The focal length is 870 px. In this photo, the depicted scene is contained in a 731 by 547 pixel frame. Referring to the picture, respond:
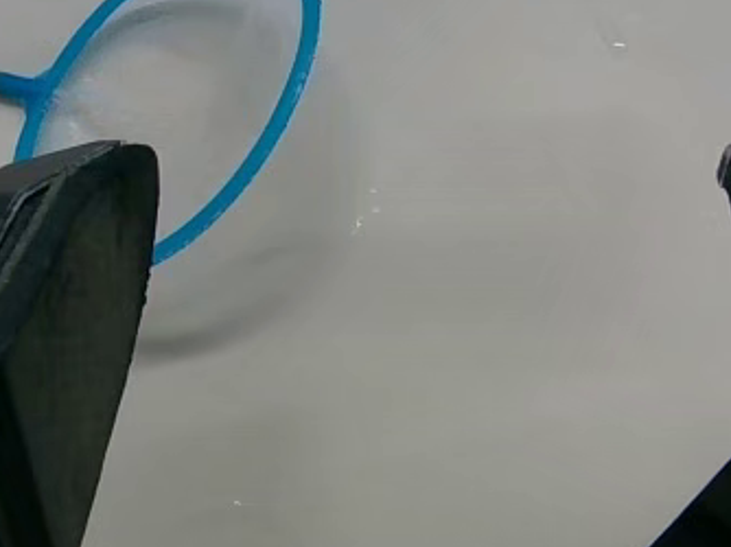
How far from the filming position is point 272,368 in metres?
0.168

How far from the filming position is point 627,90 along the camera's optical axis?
174 mm

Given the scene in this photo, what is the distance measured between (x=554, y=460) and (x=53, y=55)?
0.486ft

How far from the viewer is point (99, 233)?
78mm

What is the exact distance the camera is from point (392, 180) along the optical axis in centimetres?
17.9

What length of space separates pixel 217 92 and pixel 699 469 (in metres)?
0.125

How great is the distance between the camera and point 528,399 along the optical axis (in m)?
0.159

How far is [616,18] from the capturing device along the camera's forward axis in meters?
0.181

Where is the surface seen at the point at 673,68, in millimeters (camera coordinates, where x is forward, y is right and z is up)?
(174, 64, 42)

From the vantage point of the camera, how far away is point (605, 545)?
0.500 ft

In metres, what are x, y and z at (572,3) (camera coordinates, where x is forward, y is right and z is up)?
(0.184, 0.045, 0.059)

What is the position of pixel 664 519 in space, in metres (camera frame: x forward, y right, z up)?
(0.152, 0.052, -0.043)

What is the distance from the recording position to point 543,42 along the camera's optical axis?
7.17 inches

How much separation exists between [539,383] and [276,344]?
5.1 cm

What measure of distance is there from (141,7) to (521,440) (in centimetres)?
13.3

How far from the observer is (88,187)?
0.076 m
